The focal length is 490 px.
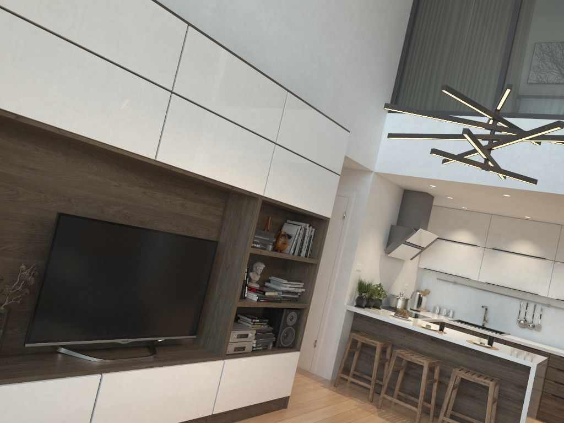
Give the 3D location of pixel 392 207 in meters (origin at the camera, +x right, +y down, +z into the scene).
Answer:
(1.39, -0.05, 6.16)

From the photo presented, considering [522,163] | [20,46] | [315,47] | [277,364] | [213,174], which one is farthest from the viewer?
[522,163]

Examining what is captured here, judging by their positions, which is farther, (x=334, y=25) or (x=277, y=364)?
(x=334, y=25)

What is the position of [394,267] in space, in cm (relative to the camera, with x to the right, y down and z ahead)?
(150, 75, 653)

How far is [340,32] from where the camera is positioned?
180 inches

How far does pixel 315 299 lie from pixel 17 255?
377 cm

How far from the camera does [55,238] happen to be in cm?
249

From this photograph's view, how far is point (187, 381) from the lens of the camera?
316cm

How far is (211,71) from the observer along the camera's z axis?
2903mm

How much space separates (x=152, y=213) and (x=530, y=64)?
4.02 m

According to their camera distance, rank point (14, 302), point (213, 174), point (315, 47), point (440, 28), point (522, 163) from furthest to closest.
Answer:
1. point (440, 28)
2. point (522, 163)
3. point (315, 47)
4. point (213, 174)
5. point (14, 302)

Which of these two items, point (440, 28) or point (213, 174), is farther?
point (440, 28)

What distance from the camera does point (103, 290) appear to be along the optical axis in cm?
277

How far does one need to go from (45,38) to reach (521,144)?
4.26 m

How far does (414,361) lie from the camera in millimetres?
4700

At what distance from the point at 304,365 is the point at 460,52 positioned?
392cm

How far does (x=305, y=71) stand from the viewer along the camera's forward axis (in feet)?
13.9

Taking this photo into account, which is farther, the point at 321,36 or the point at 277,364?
the point at 321,36

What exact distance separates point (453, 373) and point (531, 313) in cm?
268

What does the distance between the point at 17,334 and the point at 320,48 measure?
10.7 ft

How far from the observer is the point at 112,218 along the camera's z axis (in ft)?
9.52

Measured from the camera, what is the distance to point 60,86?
219 centimetres

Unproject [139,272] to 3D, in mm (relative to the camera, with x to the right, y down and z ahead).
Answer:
(-862, 368, 2957)
